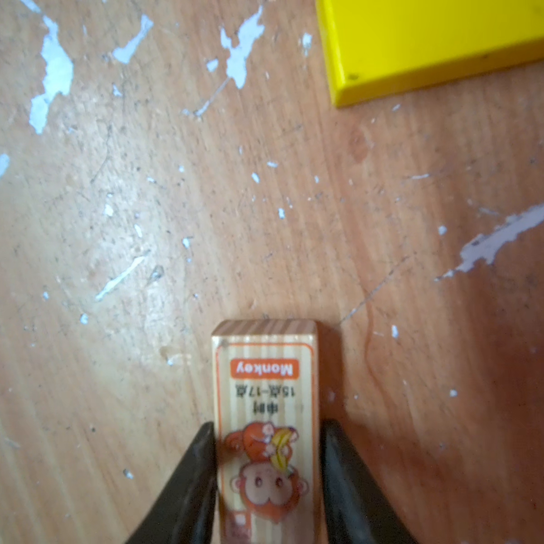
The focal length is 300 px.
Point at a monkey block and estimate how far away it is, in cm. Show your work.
Position in the image: (264, 377)
Edge pixels: (217, 433), (319, 431)
Apparent span = sqrt((319 - 217)^2 + (433 - 431)^2) = 102 px
Physical span: about 2.8 cm
Depth = focal length * physical span / apparent span = 300 * 2.8 / 102 = 8.2 cm
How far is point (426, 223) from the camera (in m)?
0.091
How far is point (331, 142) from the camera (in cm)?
9.1
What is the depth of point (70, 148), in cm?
9.9
